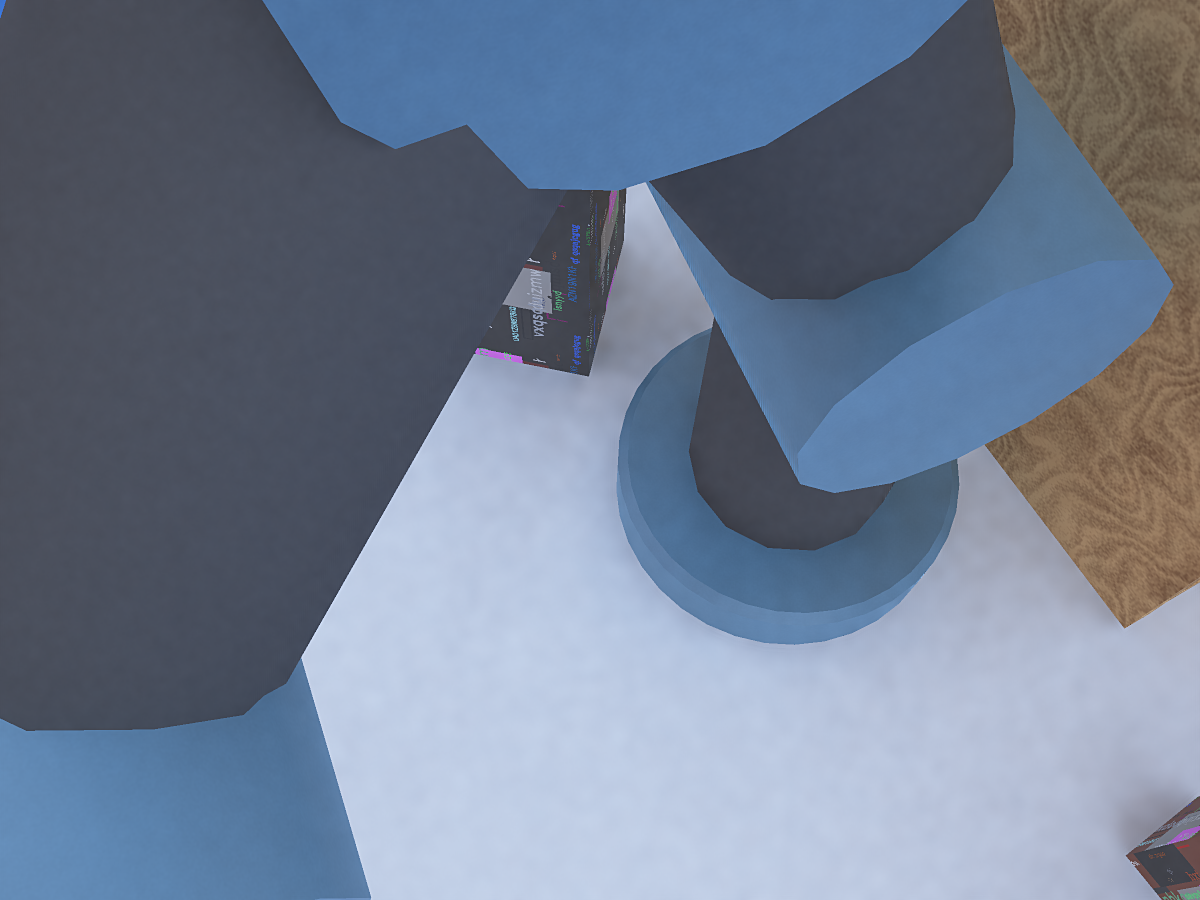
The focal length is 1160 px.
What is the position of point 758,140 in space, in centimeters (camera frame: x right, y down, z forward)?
(2.4, -4.7, 17.6)

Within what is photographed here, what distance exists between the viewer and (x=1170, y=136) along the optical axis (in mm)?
350

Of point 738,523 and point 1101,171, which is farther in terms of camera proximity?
point 738,523

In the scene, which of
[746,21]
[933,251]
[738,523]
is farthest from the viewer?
[738,523]

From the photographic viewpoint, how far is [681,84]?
158 millimetres

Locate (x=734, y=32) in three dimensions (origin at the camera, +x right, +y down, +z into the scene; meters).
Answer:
(0.018, -0.055, 0.153)

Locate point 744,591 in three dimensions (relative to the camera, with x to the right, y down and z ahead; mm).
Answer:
(57, 56, 458)

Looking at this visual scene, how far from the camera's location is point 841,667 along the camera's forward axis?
481 mm

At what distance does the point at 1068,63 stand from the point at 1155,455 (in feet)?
0.476

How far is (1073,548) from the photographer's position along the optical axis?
498mm

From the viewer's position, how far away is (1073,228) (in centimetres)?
27.2

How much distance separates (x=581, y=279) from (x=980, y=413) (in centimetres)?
18.7

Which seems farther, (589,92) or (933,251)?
(933,251)

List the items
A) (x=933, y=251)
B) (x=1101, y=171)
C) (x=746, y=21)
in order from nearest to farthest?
(x=746, y=21), (x=933, y=251), (x=1101, y=171)

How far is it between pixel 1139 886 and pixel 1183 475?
16.3 centimetres

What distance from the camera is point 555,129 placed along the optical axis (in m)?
0.156

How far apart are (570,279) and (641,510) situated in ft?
0.322

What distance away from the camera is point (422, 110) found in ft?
0.470

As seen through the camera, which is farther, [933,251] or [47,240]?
[933,251]

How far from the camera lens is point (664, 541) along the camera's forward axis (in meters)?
0.467

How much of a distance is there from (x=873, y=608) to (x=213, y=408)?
1.138 feet

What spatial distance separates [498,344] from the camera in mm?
530

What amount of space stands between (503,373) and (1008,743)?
0.888ft
